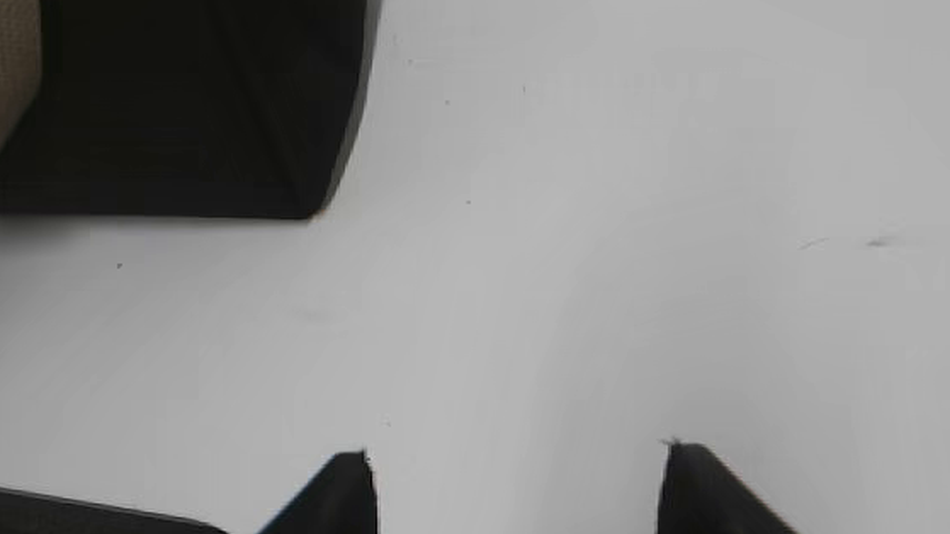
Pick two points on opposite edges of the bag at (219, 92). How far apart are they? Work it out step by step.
Physical size ≈ 14.1 cm
Opposite edges: (17, 92), (366, 92)
Size in the image = 366 − 17 = 349 px
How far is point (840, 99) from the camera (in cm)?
37.6
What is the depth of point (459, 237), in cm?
35.5
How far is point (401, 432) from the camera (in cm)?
32.4
